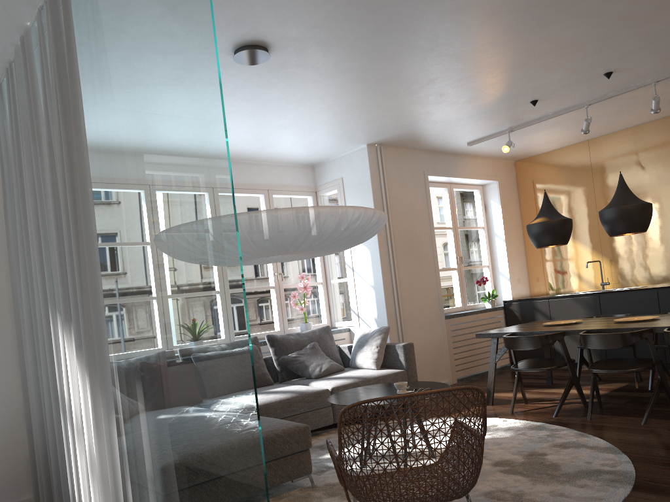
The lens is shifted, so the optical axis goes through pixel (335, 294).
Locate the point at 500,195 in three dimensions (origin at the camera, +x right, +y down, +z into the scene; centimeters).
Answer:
(223, -133, 779)

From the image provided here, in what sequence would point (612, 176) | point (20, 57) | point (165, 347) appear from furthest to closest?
point (612, 176) > point (20, 57) > point (165, 347)

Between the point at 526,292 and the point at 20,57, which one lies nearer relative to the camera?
the point at 20,57

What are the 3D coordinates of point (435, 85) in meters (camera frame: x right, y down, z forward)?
(0.82, -1.70, 4.71)

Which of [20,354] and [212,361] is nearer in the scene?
[212,361]

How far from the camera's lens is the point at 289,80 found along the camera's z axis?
4.25 metres

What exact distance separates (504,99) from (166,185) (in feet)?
13.2

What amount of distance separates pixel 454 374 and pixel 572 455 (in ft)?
10.7

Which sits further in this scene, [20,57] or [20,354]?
[20,354]

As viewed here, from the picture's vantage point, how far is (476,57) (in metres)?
4.23

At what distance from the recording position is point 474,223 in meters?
53.8

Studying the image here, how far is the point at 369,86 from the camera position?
15.0ft

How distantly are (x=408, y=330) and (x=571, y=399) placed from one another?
1.87 m

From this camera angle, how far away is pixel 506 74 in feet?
15.3

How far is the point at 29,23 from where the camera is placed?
307 centimetres

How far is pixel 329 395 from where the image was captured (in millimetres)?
4918

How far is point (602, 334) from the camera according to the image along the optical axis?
426 centimetres

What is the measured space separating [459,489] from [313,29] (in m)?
2.73

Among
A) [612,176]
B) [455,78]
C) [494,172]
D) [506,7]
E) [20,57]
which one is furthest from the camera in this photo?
[494,172]

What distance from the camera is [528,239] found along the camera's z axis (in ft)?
26.3

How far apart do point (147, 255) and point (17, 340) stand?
1972mm

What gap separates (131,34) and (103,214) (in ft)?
2.73

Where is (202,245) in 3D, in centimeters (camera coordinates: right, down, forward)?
(-46, -17, 200)
